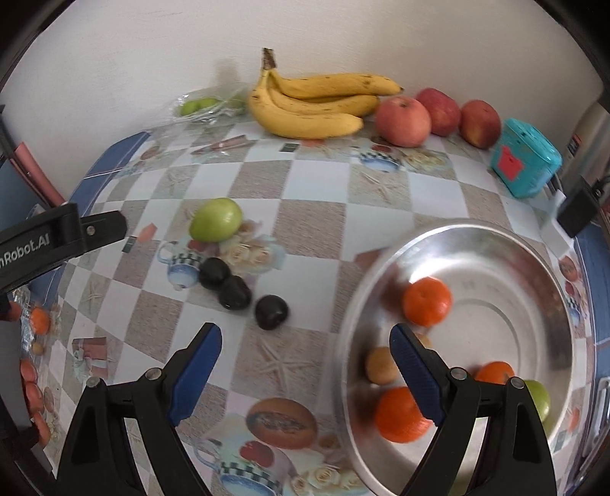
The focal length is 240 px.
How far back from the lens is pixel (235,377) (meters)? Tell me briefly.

0.161 metres from the camera.

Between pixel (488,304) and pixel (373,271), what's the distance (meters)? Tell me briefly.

0.121 metres or so.

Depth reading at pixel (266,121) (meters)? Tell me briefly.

0.278 metres from the camera.

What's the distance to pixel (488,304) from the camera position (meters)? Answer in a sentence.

It's 0.158 metres away.

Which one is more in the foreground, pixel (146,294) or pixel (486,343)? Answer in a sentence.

Pixel (486,343) is closer to the camera.

